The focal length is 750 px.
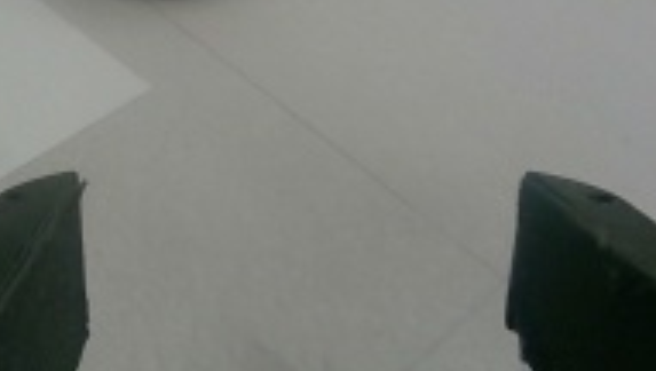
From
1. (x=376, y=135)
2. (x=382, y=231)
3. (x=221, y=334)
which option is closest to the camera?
(x=221, y=334)

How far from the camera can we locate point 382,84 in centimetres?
20.5

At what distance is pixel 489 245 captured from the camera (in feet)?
0.570

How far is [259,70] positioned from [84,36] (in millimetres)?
51

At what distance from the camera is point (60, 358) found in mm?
80

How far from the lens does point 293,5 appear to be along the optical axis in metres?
0.224

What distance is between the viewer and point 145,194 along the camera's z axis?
170 mm

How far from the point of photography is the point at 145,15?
0.698ft

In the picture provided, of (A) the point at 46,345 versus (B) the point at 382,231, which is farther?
(B) the point at 382,231

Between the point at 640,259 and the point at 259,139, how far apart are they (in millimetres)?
120

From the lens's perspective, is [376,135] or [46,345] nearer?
[46,345]

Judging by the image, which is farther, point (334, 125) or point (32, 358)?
point (334, 125)

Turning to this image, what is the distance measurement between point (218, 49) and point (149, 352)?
9.4cm

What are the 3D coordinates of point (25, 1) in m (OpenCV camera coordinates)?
(-0.089, -0.055, 0.211)

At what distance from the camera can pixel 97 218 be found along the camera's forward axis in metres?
0.164

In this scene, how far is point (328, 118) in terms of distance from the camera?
0.194 meters

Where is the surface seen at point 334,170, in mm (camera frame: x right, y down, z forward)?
(1, -4, 183)

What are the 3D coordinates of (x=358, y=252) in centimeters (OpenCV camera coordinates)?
(0.6, 1.5, 16.8)

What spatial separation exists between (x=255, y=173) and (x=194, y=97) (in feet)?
0.100

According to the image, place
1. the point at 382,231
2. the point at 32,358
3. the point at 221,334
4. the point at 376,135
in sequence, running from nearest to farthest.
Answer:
the point at 32,358
the point at 221,334
the point at 382,231
the point at 376,135

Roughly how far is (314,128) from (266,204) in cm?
2.8

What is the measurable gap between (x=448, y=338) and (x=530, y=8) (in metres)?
0.122

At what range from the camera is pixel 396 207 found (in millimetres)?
178
